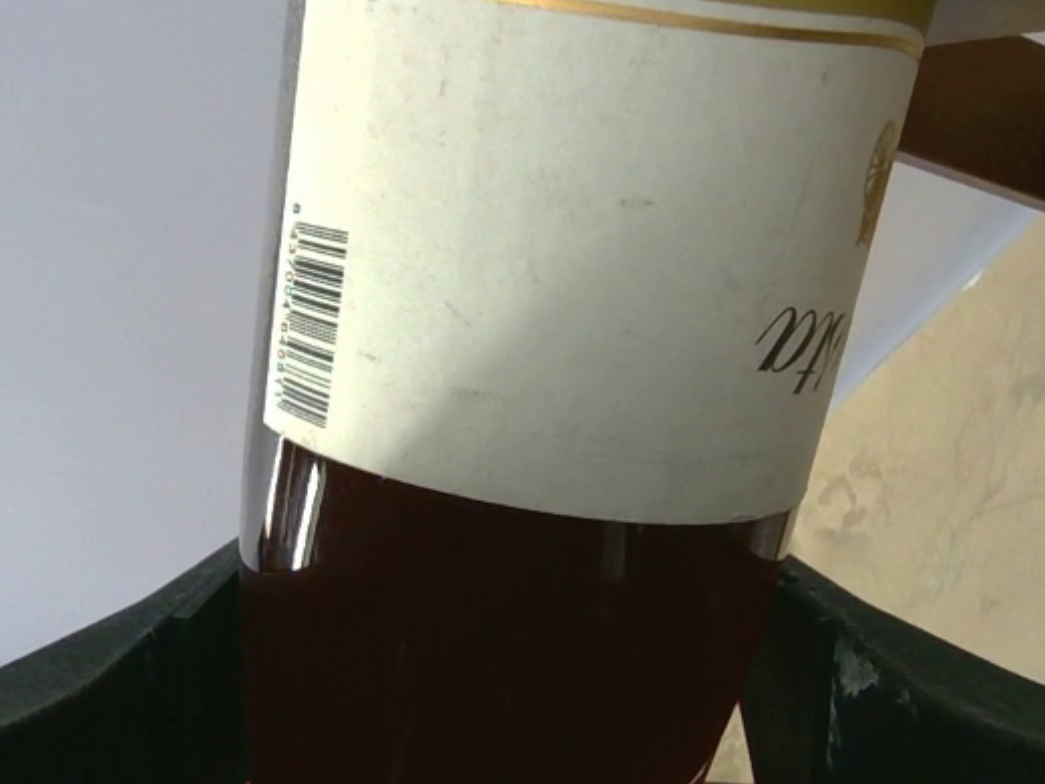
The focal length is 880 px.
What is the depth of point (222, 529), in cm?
57.6
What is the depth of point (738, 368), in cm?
8.9
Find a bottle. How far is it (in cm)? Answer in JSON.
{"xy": [587, 141], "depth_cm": 8.0}
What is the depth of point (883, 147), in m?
0.091
